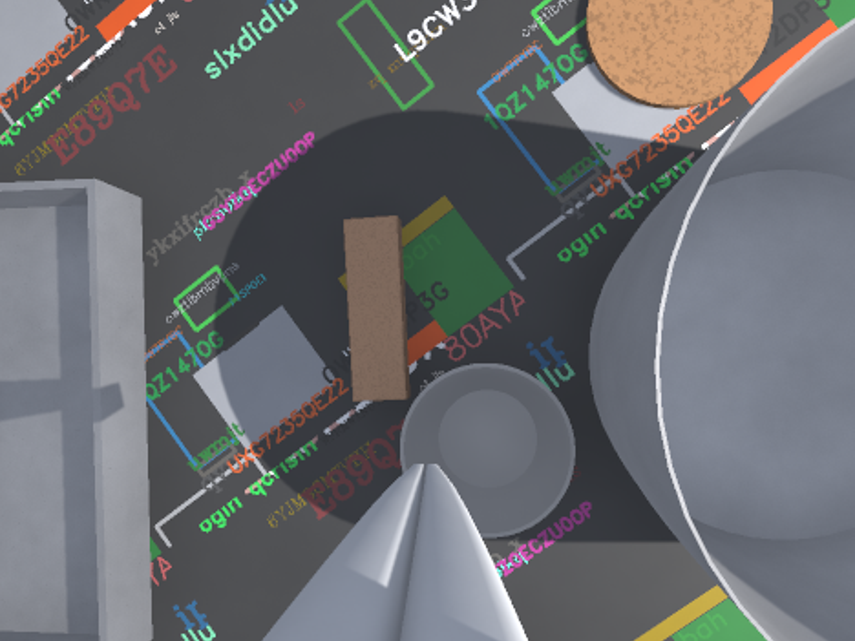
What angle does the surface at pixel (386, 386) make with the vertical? Approx. 90°
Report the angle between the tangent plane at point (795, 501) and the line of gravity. Approx. 90°
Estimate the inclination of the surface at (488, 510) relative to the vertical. Approx. 27°
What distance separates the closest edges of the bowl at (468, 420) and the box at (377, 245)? Approx. 1.4 cm
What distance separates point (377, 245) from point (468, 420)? Approx. 11.1 cm
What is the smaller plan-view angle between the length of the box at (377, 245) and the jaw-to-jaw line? Approx. 87°
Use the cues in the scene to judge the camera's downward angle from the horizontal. Approx. 81°
